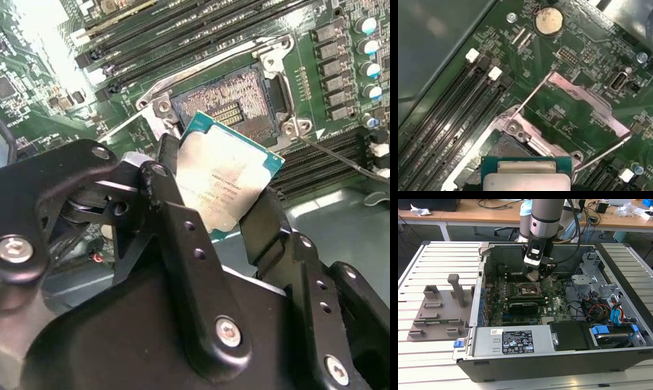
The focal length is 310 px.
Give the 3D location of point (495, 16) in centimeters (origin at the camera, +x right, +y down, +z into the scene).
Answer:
(-2.3, -6.0, 22.8)

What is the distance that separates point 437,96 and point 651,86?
16.1 cm

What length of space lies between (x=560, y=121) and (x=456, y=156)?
0.275ft

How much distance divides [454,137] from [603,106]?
114mm

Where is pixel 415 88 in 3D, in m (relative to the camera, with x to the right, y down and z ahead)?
(-0.077, -0.005, 0.209)

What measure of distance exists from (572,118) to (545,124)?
2.1 cm

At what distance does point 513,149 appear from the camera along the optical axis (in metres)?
0.230

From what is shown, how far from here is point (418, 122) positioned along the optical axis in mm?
232

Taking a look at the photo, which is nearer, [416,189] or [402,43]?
[402,43]

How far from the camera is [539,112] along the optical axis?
232 mm

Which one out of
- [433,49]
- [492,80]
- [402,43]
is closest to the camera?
[402,43]

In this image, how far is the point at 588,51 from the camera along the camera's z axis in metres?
0.230

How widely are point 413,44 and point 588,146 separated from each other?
147mm

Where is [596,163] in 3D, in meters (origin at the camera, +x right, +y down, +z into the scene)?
(0.053, 0.051, 0.233)

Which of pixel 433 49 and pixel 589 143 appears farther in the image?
pixel 589 143

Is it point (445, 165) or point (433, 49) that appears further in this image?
point (445, 165)

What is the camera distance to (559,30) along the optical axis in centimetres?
22.8

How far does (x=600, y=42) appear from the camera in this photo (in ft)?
0.753

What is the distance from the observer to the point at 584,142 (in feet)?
0.764

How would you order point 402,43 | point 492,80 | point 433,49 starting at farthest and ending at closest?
point 492,80 → point 433,49 → point 402,43

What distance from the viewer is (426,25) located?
0.151 metres

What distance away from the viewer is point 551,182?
0.474 ft
